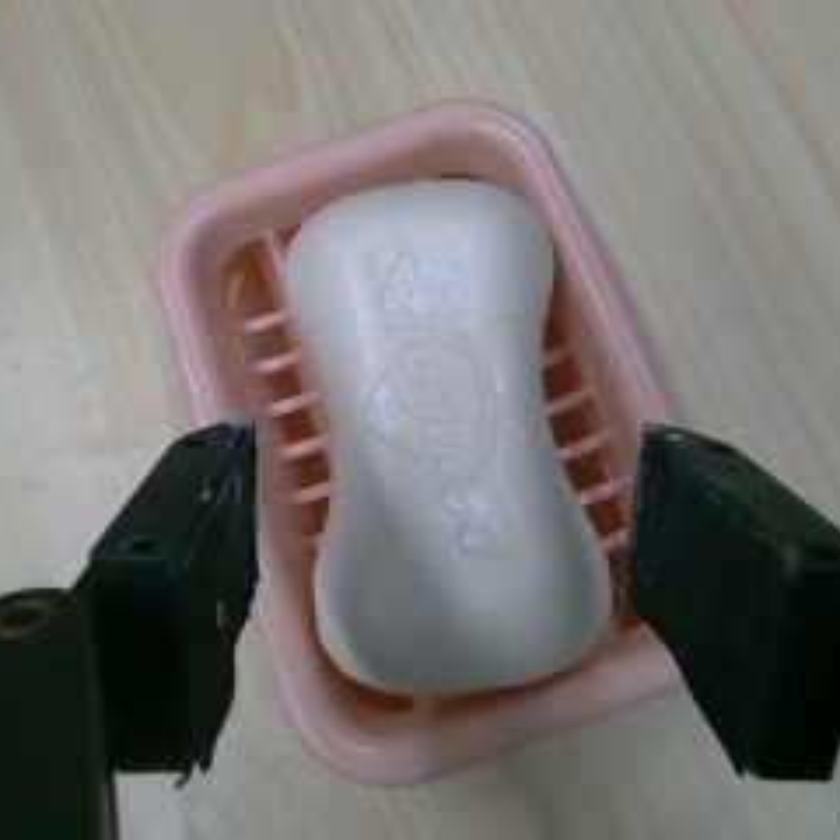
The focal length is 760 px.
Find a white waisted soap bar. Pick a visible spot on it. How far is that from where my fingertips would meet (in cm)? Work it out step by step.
Where the fingertips would meet: at (429, 478), depth: about 11.2 cm
White waisted soap bar: at (460, 568), depth: about 12.1 cm
Ahead = object depth - fingertip depth = 12.1 - 11.2 = 0.9 cm
Right of the fingertips: about 0.6 cm
Down from the fingertips: about 1.5 cm
Total distance = sqrt(ahead^2 + right^2 + down^2) = sqrt(0.9^2 + 0.6^2 + 1.5^2) = 1.8 cm
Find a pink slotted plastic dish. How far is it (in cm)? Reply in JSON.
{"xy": [393, 740], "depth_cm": 12.9}
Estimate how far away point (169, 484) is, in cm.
8.3
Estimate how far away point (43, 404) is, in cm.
18.1
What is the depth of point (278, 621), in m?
0.14
